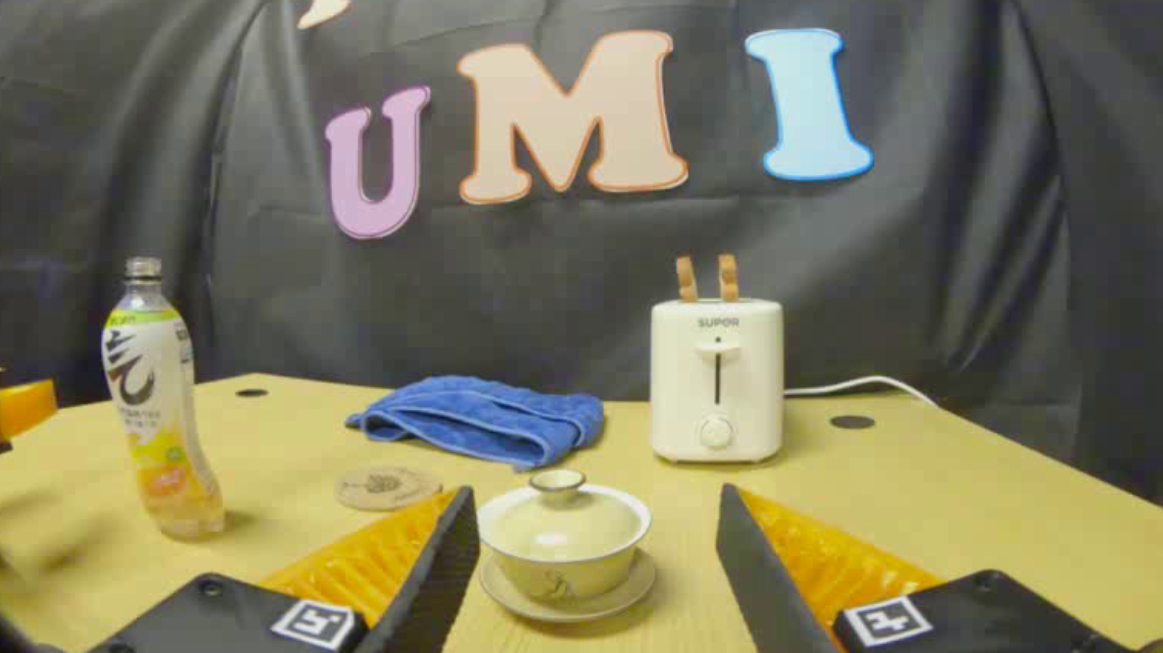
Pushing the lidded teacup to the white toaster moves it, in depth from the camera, farther
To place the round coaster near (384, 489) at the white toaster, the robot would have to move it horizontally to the right in the image.
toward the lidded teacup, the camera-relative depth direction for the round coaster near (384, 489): closer
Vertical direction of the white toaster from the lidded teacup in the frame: up
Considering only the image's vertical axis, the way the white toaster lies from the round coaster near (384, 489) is up.
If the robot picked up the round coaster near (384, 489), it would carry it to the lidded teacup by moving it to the right in the frame.
